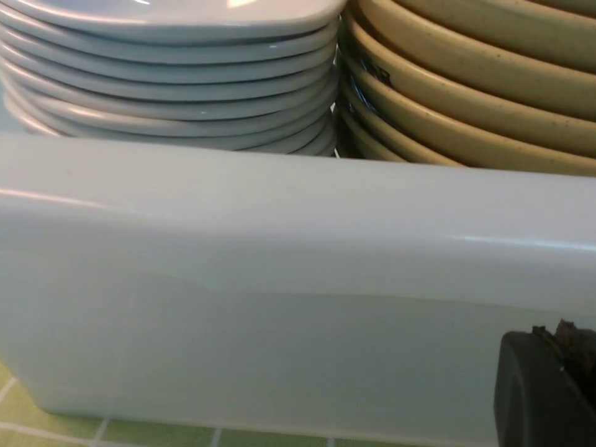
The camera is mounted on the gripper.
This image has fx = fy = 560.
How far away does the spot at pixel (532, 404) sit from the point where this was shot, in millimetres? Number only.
86
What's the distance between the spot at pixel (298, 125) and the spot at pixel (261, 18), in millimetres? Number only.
47
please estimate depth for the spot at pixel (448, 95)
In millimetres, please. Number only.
204
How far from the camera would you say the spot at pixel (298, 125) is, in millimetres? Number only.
232
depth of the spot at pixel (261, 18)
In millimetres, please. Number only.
201
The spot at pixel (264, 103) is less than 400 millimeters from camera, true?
Yes.
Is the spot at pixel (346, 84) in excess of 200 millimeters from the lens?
Yes.
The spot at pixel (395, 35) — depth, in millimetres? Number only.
212
